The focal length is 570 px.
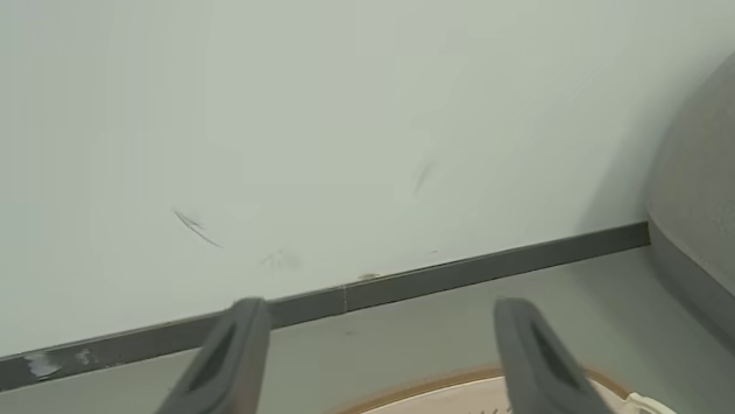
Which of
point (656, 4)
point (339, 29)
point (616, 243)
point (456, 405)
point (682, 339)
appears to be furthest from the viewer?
point (616, 243)

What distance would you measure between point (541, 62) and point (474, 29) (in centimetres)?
8.9

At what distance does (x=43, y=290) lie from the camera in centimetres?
59.3

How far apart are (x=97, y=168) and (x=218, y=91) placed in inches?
5.25

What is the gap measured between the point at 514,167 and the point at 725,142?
21.9cm

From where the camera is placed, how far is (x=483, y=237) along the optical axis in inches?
28.59

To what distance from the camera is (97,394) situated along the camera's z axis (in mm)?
630

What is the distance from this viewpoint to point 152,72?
0.495 metres

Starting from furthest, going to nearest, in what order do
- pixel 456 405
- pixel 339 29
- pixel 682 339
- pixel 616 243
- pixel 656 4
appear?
pixel 616 243 > pixel 682 339 > pixel 656 4 > pixel 339 29 > pixel 456 405

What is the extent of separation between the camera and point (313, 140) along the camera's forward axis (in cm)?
57.8

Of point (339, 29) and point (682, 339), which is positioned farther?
point (682, 339)

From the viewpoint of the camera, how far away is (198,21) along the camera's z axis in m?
0.481

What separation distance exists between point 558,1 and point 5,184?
540 mm

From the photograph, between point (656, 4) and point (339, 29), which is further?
point (656, 4)

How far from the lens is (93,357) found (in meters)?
0.654

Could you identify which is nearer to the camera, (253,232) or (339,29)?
(339,29)

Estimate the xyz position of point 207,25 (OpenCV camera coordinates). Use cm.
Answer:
(-13.2, -15.0, 48.5)

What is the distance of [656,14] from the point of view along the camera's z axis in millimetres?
594

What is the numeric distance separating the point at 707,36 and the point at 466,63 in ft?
0.960

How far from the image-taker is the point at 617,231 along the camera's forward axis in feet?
2.592

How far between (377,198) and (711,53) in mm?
417

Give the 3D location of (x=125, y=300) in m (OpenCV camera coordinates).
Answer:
(-0.265, 0.103, 0.628)

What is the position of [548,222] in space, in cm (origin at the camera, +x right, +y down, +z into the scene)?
(23.7, 2.1, 74.4)
